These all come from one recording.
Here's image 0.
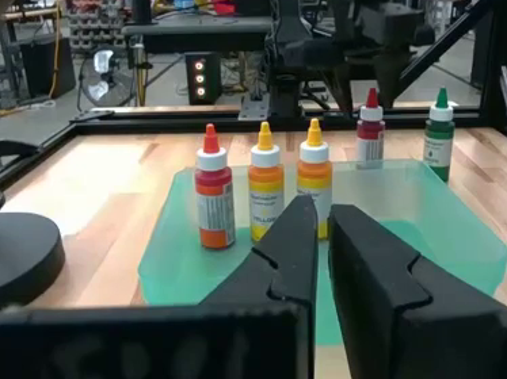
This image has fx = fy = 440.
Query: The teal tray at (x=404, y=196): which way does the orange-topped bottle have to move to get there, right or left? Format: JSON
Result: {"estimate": "right"}
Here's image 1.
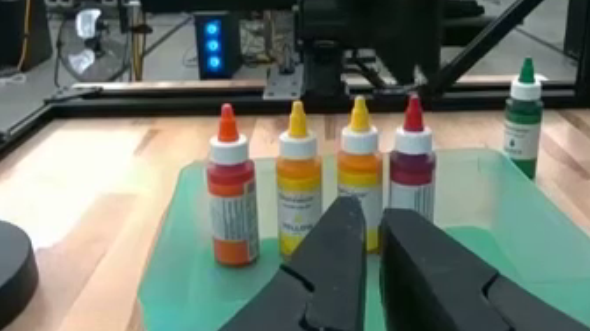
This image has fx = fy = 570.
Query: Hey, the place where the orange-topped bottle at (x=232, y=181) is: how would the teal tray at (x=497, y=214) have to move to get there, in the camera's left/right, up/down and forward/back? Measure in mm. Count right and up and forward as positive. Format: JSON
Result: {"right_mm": -214, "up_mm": 34, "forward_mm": -58}
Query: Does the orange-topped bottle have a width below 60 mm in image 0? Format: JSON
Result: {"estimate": true}
